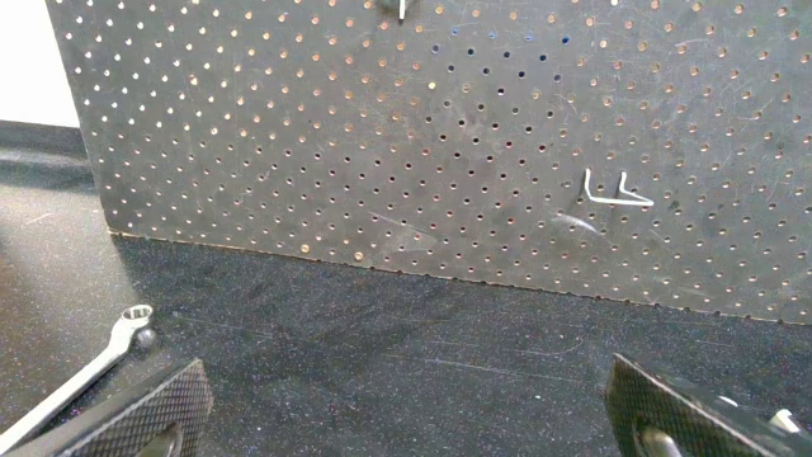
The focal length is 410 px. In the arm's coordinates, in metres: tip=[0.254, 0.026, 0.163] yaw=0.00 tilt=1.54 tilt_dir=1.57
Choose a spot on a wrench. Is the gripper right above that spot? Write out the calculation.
Wrench: pixel (133, 319)
Going straight down, the gripper lands: below the image
Gap right in the image ≈ -0.204 m
Gap up in the image ≈ 0.163 m
Image right, in the arm's axes = (cos(yaw), sin(yaw)) = (cos(0.00), sin(0.00)) = (1.000, 0.000)
Image up, in the arm's axes = (-sin(yaw), cos(yaw)) = (0.000, 1.000)
Move = gap right * image right + gap up * image up = -0.204 * (1.000, 0.000) + 0.163 * (0.000, 1.000) = (-0.204, 0.163) m
New position = tip + move = (0.254, 0.026) + (-0.204, 0.163) = (0.050, 0.189) m
Distance to move = sqrt((-0.204)^2 + 0.163^2) = 0.261 m
Lined up (within 0.02 m)? 0.261 >= 0.02, so no
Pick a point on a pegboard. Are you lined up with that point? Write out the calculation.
Pegboard: pixel (311, 128)
Going straight down, the gripper lands: below the image
Gap right in the image ≈ -0.087 m
Gap up in the image ≈ 0.267 m
Image right, in the arm's axes = (cos(yaw), sin(yaw)) = (cos(0.00), sin(0.00)) = (1.000, 0.000)
Image up, in the arm's axes = (-sin(yaw), cos(yaw)) = (0.000, 1.000)
Move = gap right * image right + gap up * image up = -0.087 * (1.000, 0.000) + 0.267 * (0.000, 1.000) = (-0.087, 0.267) m
New position = tip + move = (0.254, 0.026) + (-0.087, 0.267) = (0.167, 0.293) m
Distance to move = sqrt((-0.087)^2 + 0.267^2) = 0.281 m
Lined up (within 0.02 m)? 0.281 >= 0.02, so no
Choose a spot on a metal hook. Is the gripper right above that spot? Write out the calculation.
Metal hook: pixel (641, 202)
Going straight down, the gripper lands: below the image
Gap right in the image ≈ 0.184 m
Gap up in the image ≈ 0.242 m
Image right, in the arm's axes = (cos(yaw), sin(yaw)) = (cos(0.00), sin(0.00)) = (1.000, 0.000)
Image up, in the arm's axes = (-sin(yaw), cos(yaw)) = (0.000, 1.000)
Move = gap right * image right + gap up * image up = 0.184 * (1.000, 0.000) + 0.242 * (0.000, 1.000) = (0.184, 0.242) m
New position = tip + move = (0.254, 0.026) + (0.184, 0.242) = (0.438, 0.268) m
Distance to move = sqrt(0.184^2 + 0.242^2) = 0.304 m
Lined up (within 0.02 m)? 0.304 >= 0.02, so no
